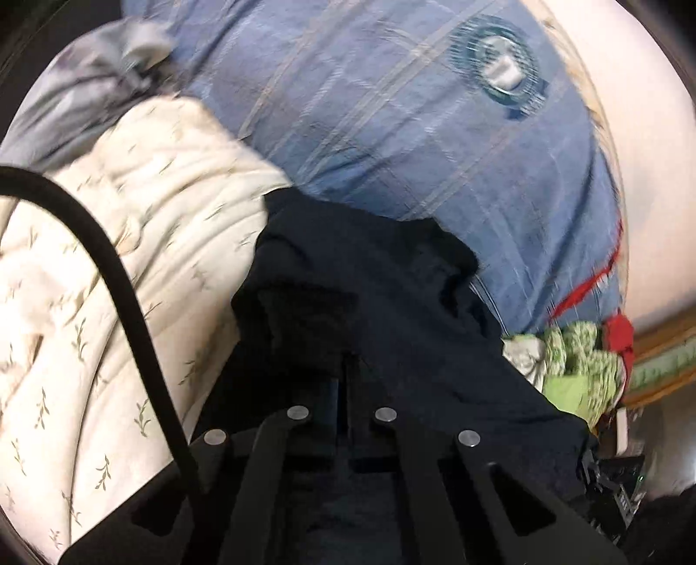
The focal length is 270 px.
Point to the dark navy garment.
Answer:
(370, 278)

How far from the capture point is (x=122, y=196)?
0.481 ft

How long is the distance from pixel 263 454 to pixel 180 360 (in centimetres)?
12.3

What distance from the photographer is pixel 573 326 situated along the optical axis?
557 mm

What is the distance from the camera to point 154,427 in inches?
4.71

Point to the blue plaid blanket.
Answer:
[392,131]

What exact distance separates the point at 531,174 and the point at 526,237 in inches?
4.40

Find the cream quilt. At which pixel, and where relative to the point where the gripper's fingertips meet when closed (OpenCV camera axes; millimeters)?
(131, 244), offset (-148, -69, 11)

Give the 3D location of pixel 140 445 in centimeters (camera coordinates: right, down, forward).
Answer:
(-12.3, 9.3, 10.8)

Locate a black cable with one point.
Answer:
(118, 278)

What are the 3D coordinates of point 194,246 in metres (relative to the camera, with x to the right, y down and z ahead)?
(-0.117, -0.036, 0.185)

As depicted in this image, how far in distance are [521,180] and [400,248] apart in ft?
0.725

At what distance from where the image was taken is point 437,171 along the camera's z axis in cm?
29.8

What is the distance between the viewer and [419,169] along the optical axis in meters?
0.295

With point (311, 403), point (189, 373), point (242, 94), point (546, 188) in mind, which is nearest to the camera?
point (311, 403)

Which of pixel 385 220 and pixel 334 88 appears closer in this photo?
pixel 334 88

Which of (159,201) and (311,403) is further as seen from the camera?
(159,201)

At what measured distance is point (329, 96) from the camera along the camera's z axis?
0.234 meters

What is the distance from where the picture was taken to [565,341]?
529 mm

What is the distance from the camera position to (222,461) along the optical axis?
0.060 metres

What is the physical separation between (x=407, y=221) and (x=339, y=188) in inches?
3.99
